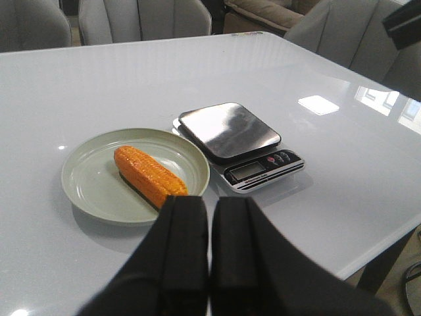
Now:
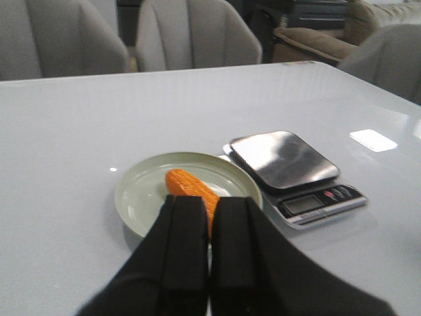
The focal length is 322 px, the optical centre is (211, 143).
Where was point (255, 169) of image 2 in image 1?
[204, 141]
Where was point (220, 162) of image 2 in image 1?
[169, 136]
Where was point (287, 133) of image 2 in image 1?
[235, 104]
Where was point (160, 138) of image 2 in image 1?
[108, 115]
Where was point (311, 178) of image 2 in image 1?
[256, 146]
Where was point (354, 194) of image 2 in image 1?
[294, 158]
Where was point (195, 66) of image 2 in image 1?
[143, 37]
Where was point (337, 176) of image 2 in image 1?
[278, 143]
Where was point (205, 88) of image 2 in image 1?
[154, 61]
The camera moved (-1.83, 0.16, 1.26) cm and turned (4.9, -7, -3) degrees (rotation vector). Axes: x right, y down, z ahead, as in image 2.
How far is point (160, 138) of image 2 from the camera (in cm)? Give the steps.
Match in image 1: (108, 115)
Lens distortion: small
Corrected for the turn = (108, 115) rotated by (-4.9, 7, 3) degrees = (151, 139)
Disparity in x = 151 - 160 = -9 px, too small to triangulate
Depth ≈ 61.3 cm
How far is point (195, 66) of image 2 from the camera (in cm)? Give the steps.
Match in image 1: (143, 37)
Lens distortion: small
Corrected for the turn = (143, 37) rotated by (-4.9, 7, 3) degrees = (189, 66)
Disparity in x = 189 - 195 = -6 px, too small to triangulate
Depth ≈ 127.5 cm
